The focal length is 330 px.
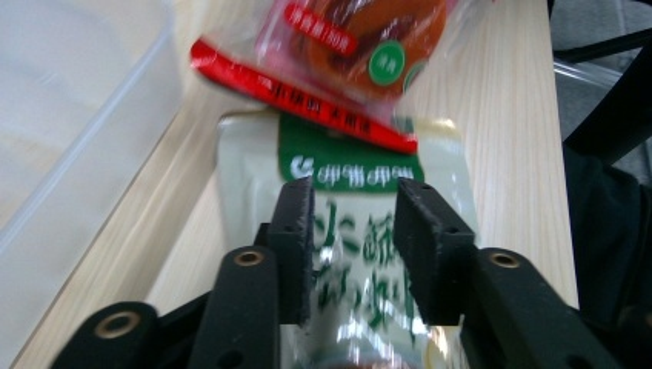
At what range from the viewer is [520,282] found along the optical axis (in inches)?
2.50

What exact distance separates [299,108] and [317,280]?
7.2 cm

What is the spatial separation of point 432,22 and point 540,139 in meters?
0.11

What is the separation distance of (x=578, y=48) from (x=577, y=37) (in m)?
0.17

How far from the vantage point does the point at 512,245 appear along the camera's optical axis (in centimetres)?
16.4

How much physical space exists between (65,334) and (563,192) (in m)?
0.24

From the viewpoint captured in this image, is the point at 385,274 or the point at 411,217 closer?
the point at 411,217

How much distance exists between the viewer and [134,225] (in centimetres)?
14.4

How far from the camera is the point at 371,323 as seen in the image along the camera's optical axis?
128mm

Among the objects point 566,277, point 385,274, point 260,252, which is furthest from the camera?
point 566,277

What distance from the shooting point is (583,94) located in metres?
1.14

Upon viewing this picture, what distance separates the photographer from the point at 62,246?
0.376 ft

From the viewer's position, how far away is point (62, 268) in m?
0.12

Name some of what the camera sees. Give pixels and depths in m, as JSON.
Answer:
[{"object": "packet", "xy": [349, 231], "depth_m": 0.148}]

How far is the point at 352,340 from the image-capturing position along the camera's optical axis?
0.403ft

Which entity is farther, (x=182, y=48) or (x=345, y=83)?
(x=182, y=48)

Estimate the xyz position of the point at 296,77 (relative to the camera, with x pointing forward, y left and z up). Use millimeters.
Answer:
(144, 13, 46)

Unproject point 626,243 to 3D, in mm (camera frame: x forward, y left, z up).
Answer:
(218, -198, -39)
